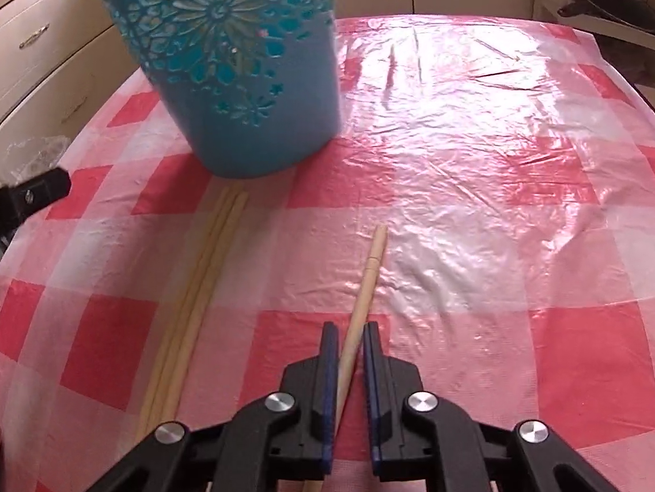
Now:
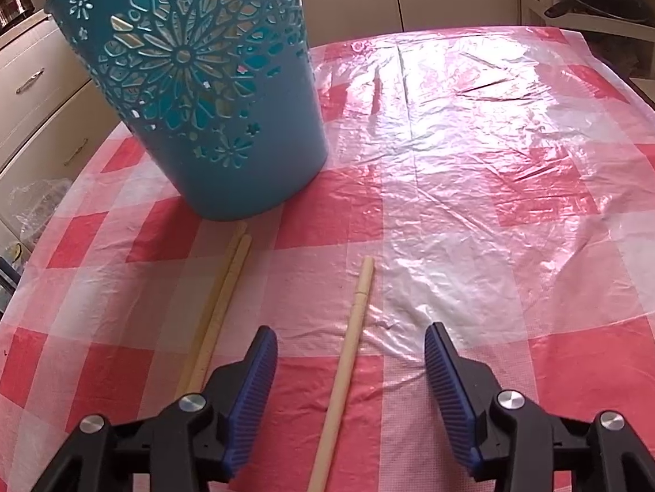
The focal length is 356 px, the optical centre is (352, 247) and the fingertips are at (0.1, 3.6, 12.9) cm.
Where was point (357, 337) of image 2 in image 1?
[369, 298]
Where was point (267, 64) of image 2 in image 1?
[298, 28]
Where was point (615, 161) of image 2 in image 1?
[617, 158]
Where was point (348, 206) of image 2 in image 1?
[361, 173]
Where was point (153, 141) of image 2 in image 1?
[174, 93]
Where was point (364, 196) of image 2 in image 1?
[376, 164]
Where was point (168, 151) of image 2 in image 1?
[187, 105]
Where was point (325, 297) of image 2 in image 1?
[336, 257]
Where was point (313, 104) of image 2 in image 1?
[334, 72]
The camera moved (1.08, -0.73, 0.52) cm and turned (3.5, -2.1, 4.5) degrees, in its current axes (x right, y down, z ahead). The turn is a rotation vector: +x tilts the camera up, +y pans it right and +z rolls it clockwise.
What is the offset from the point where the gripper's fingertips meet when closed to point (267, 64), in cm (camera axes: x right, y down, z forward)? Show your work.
Match in image 1: (298, 28)
Lens distortion: large, but it mostly cancels out here
With the camera's turn undone = (298, 28) rotated by (-3.5, 2.1, -4.5) degrees = (297, 62)
Parallax in x = 297 - 267 = 30 px
Pixels from centre = 297 - 352 = -55 px
Depth = (focal length · move right - pixels from centre · move ahead) / parallax = (356 · 1.08 - (-55) · 0.52) / 30 = (384.48 - (-28.6)) / 30 = 413.08 / 30 = 13.8 cm
Right of the camera ≈ -3.7 cm
Down from the camera ≈ -8.0 cm
Offset = (right, down, depth) - fingertips = (-3.7, -8.0, 13.8) - (0.1, 3.6, 12.9) = (-3.8, -11.6, 0.9) cm
Between the fingers? no
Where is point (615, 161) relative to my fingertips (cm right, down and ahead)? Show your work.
Match in image 1: (617, 158)
Lens distortion: too large to triangulate
Depth by eye ≈ 16.0 cm
Right of the camera ≈ 15.3 cm
Down from the camera ≈ -5.0 cm
Offset = (right, down, depth) - fingertips = (15.3, -5.0, 16.0) - (0.1, 3.6, 12.9) = (15.2, -8.6, 3.1) cm
Between the fingers? no
